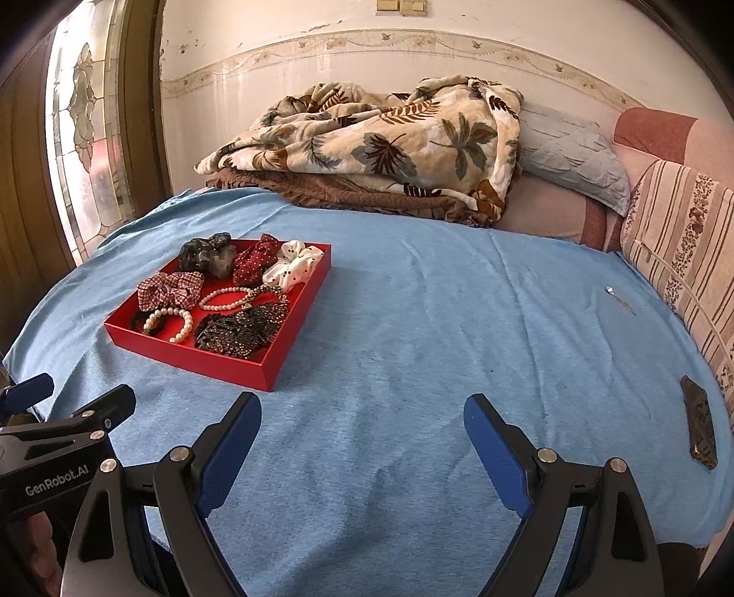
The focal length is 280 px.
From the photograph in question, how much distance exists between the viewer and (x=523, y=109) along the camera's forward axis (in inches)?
20.78

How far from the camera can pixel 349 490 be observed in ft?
0.553

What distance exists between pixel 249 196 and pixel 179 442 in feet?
2.096

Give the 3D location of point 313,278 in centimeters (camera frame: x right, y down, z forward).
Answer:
(-5.9, -4.7, 33.3)

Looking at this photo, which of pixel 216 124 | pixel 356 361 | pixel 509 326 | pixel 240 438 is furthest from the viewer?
pixel 216 124

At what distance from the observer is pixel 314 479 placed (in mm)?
174

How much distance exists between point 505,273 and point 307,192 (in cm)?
50.2

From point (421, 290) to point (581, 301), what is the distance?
11.05 inches

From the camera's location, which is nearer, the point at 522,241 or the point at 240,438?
the point at 240,438

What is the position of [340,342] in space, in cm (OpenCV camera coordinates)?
(-2.3, 2.5, 29.1)

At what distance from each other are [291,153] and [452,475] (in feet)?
2.305

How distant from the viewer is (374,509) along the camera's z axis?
0.515 ft

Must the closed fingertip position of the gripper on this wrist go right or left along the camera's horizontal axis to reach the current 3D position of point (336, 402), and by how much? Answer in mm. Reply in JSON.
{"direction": "left", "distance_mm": 23}

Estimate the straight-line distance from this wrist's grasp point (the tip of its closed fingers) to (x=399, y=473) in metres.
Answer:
0.093

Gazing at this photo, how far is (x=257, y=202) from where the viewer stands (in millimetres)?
642

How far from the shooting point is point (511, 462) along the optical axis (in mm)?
68

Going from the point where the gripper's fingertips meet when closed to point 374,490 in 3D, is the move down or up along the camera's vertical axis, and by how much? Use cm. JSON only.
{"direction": "down", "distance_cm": 8.2}

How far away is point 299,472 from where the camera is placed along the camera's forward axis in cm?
17.8

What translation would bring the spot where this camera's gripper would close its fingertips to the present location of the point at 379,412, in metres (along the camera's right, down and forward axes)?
(0.013, 0.041, 0.094)

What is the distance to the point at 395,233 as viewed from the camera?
52.1cm

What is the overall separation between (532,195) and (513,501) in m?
0.717

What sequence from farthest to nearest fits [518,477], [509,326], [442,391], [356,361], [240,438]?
[509,326] → [356,361] → [442,391] → [240,438] → [518,477]

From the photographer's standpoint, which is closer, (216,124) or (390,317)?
(390,317)

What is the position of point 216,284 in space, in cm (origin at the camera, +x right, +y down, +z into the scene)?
(-20.6, -4.8, 36.1)

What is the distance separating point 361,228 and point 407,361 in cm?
34.6

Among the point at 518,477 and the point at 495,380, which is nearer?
the point at 518,477

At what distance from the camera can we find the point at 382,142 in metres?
0.529
